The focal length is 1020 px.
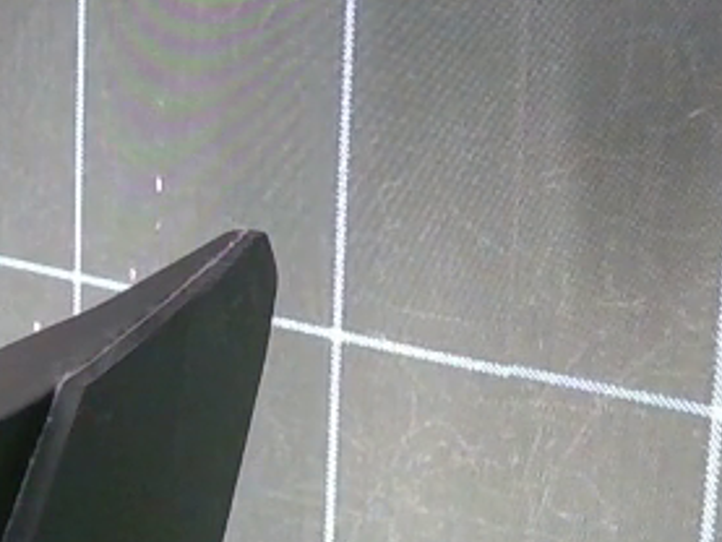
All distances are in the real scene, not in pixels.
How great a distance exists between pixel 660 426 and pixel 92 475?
7.01 inches

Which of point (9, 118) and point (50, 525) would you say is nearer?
point (50, 525)

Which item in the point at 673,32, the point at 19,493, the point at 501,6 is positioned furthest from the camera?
the point at 501,6

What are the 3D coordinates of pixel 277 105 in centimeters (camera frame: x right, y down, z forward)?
(-2.3, -4.8, 29.4)

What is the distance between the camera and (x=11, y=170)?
0.364 meters

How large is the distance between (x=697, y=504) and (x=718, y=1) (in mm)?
119

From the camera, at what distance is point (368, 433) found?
29.5cm

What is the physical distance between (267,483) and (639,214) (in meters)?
0.145

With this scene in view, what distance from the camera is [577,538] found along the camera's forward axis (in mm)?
262

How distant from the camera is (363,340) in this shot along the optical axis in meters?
0.290

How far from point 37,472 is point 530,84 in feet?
0.612

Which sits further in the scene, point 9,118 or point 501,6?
point 9,118

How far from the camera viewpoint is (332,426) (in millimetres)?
302

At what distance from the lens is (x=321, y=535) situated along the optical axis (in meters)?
0.311

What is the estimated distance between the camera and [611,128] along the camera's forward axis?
23.8 centimetres

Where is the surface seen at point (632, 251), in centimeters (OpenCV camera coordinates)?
(6.5, -0.5, 24.0)

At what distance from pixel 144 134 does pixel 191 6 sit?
0.044 m

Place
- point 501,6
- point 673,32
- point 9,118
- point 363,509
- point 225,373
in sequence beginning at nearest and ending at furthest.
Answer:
point 225,373, point 673,32, point 501,6, point 363,509, point 9,118

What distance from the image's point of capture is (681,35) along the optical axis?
8.79 inches

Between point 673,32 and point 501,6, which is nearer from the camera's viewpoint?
point 673,32

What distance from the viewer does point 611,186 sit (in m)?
0.240

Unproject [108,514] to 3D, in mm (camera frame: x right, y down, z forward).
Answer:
(-22, 21, 98)

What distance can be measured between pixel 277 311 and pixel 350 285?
0.091ft
